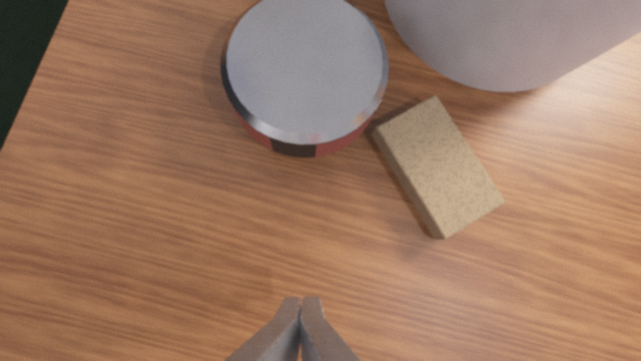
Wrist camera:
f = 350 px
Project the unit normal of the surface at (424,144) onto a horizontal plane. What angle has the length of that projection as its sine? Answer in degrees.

0 deg

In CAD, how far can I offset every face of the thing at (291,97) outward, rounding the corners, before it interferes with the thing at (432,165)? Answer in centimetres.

0.5 cm

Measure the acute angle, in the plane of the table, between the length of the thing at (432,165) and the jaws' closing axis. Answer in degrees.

62 deg

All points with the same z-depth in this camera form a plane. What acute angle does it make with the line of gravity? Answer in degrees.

79 deg

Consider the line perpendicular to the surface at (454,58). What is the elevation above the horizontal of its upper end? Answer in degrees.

3 deg

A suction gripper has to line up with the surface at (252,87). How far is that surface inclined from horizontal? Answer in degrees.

0 deg

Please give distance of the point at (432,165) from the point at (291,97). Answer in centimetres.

8.2 cm

